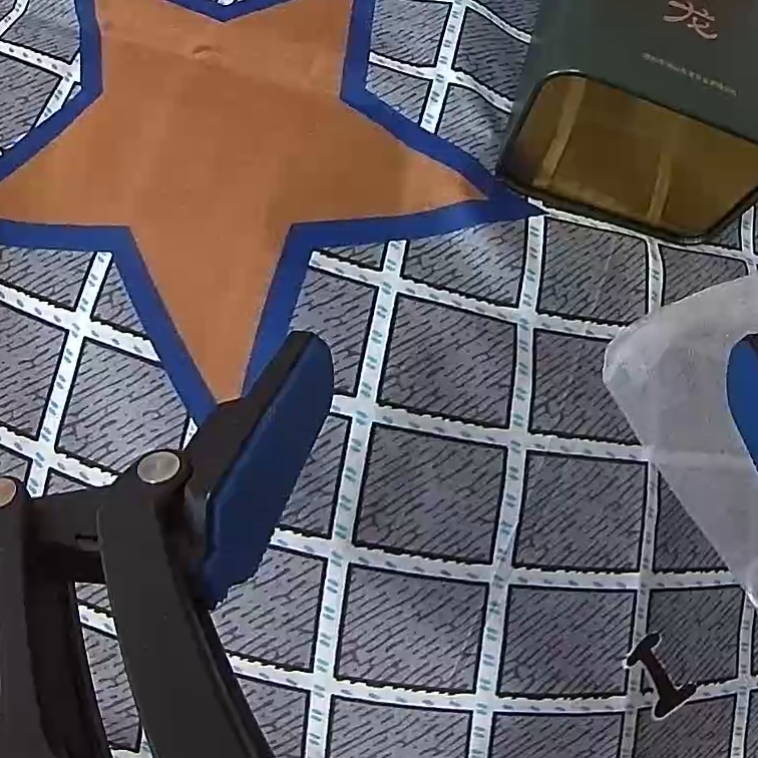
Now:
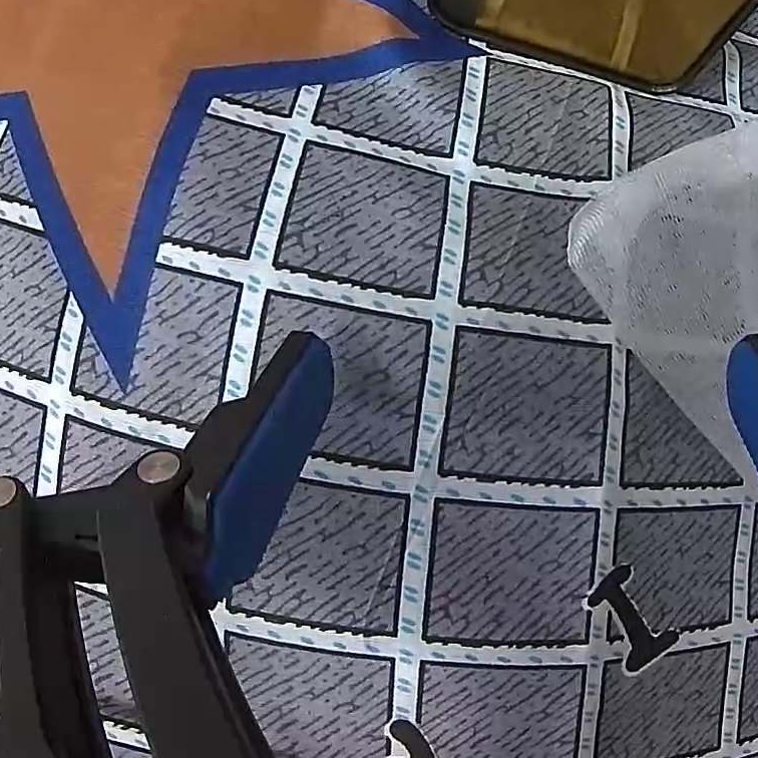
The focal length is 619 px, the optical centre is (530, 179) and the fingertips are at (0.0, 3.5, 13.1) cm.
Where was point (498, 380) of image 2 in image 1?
[560, 492]
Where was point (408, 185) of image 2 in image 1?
[484, 333]
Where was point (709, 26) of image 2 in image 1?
[732, 197]
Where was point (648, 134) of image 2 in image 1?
[677, 284]
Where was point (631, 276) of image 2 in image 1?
[662, 405]
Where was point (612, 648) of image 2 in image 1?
[644, 698]
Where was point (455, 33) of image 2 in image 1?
[516, 192]
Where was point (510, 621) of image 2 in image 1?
[566, 678]
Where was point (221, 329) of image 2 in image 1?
[333, 454]
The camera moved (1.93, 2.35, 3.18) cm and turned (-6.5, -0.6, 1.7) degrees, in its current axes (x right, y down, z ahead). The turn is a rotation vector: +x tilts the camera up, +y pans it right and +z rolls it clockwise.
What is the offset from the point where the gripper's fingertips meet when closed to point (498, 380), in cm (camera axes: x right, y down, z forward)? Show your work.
Match in image 1: (560, 492)
Lens distortion: noticeable, but triangulation still works here
Corrected for the turn = (560, 492) rotated by (6.5, 0.6, -1.7) degrees = (573, 407)
Parallax in x = 573 - 498 = 75 px
Pixels from centre = 573 - 530 = 43 px
Depth = (focal length * move right - pixels from centre * move ahead) / parallax = (619 * 1.93 - 43 * 3.18) / 75 = (1194.67 - 136.74) / 75 = 1057.93 / 75 = 14.1 cm
Right of the camera ~ -0.8 cm
Down from the camera ~ 4.7 cm
From the fingertips = (right, down, depth) - fingertips = (-0.8, 4.7, 14.1) - (0.0, 3.5, 13.1) = (-0.8, 1.2, 1.0) cm
Between the fingers? maybe
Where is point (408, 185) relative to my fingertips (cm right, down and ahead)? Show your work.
Match in image 1: (484, 333)
Lens distortion: small
Corrected for the turn = (484, 333) rotated by (6.5, 0.6, -1.7) degrees = (495, 261)
Parallax in x = 495 - 408 = 87 px
Pixels from centre = 495 - 530 = -35 px
Depth = (focal length * move right - pixels from centre * move ahead) / parallax = (619 * 1.93 - (-35) * 3.18) / 87 = (1194.67 - (-111.3)) / 87 = 1305.97 / 87 = 15.0 cm
Right of the camera = (x - centre x) * depth / focal length = (408 - 530) * 15.0 / 619 = -3.0 cm
Down from the camera = (y - centre y) * depth / focal length = (185 - 179) * 15.0 / 619 = 0.1 cm
From the fingertips = (right, down, depth) - fingertips = (-3.0, 0.1, 15.0) - (0.0, 3.5, 13.1) = (-3.0, -3.4, 1.9) cm
Between the fingers? no
